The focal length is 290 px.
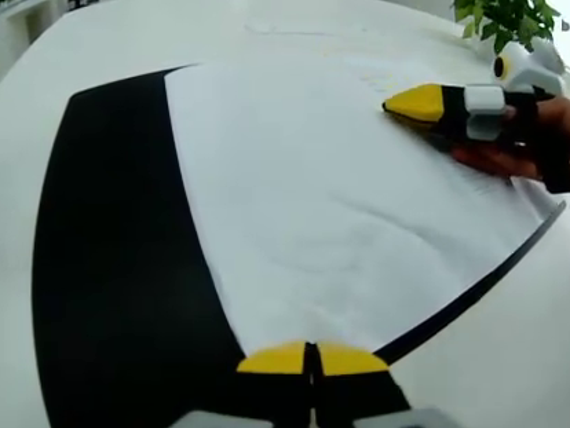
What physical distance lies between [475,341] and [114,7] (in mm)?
905

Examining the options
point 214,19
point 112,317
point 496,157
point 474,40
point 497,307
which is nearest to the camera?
point 112,317

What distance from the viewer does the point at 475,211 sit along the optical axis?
181 millimetres

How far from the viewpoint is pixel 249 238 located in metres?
0.154

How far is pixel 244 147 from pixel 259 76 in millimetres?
115

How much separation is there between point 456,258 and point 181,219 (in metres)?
0.166

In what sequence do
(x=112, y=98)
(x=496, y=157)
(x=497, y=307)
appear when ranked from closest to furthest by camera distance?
(x=497, y=307) → (x=496, y=157) → (x=112, y=98)

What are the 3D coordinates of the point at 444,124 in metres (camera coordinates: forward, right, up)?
(0.194, 0.123, 0.070)

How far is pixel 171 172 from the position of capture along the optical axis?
0.180 meters

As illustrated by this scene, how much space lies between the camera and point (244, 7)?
488 mm

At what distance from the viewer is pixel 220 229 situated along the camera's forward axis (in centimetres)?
15.6

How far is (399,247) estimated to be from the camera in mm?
157

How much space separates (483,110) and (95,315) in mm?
271

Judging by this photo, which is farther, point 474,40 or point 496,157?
point 474,40

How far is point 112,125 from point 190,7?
449 mm

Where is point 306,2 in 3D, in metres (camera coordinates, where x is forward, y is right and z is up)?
(0.598, 0.043, 0.542)

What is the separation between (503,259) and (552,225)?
0.436ft

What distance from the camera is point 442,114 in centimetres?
18.4

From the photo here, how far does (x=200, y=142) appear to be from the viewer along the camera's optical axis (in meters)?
0.198

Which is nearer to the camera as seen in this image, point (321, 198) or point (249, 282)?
point (249, 282)

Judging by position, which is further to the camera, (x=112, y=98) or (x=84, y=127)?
(x=112, y=98)

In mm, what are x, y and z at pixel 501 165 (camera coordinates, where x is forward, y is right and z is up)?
(189, 178, 40)

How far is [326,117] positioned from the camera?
9.03 inches
